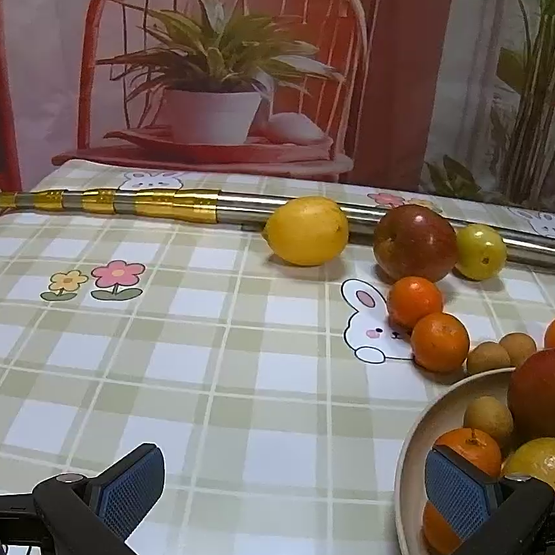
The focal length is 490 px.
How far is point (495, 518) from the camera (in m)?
0.081
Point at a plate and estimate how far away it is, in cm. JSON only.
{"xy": [403, 482], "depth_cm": 20.3}
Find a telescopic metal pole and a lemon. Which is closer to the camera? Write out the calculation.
Telescopic metal pole: at (171, 201), depth ≈ 42.1 cm
Lemon: at (307, 230), depth ≈ 35.1 cm
Comparison: 35.1 < 42.1
Closer to the camera: lemon
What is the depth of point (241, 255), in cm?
38.9
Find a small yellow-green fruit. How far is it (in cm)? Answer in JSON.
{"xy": [480, 251], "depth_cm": 36.9}
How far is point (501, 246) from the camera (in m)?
0.371
